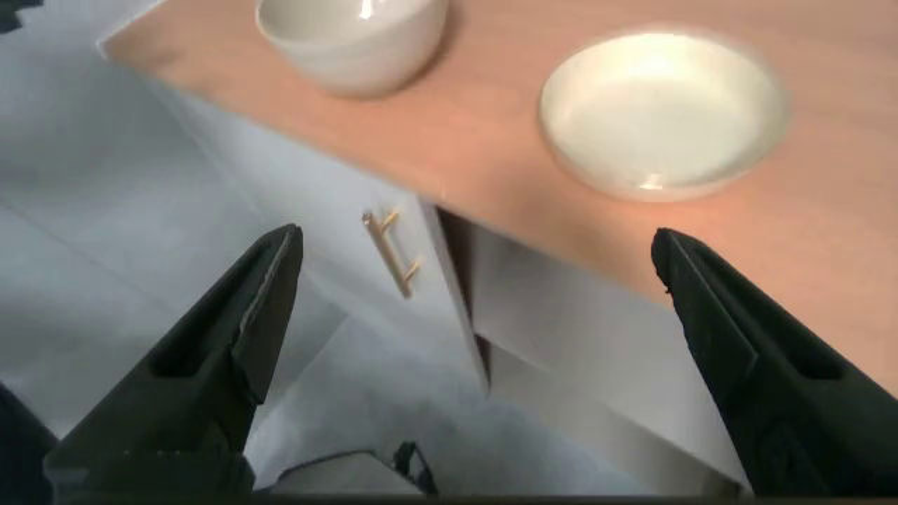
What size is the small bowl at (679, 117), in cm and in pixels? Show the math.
Actual span ≈ 14.5 cm
Edges: (540, 117), (787, 117)
Apparent span = 787 - 540 = 247 px
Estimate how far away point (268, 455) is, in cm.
101.0
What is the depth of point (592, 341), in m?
0.604
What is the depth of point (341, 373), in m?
1.079
